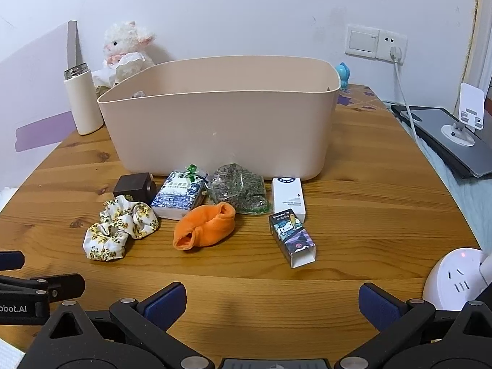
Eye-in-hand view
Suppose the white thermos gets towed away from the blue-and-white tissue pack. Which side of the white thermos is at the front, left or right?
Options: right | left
left
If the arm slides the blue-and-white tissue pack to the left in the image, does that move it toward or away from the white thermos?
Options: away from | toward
toward
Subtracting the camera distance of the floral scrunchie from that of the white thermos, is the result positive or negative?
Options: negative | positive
positive
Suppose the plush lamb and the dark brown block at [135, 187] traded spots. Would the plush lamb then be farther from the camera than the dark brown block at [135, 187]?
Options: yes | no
no
